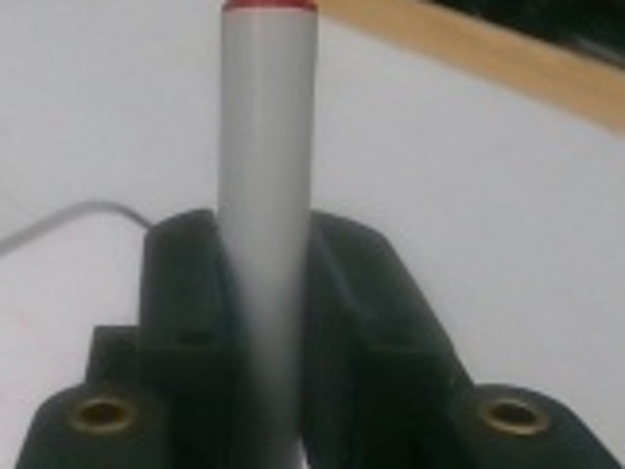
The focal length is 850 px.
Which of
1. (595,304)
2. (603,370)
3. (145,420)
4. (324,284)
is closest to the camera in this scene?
(145,420)

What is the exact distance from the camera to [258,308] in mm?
94

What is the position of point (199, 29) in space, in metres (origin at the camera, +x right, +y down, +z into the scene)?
(-0.066, -0.119, 0.487)

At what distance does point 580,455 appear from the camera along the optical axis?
0.069 m

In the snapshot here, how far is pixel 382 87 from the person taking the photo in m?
0.445

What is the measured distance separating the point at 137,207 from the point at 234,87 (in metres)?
0.267

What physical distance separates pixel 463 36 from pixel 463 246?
0.761 ft

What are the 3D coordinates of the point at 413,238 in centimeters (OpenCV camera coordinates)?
(3.9, 0.2, 34.5)

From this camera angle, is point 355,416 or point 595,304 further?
point 595,304

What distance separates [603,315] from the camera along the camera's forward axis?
318mm

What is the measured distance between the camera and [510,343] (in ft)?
0.994

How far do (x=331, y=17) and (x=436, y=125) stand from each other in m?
0.161

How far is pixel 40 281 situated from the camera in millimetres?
304

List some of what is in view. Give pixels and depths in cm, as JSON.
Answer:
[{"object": "white marker", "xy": [265, 281], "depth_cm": 9.4}]

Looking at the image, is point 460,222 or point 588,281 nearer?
point 588,281

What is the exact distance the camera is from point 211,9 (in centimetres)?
51.0

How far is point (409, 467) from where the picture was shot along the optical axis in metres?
0.079

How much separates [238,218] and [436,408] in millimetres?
31
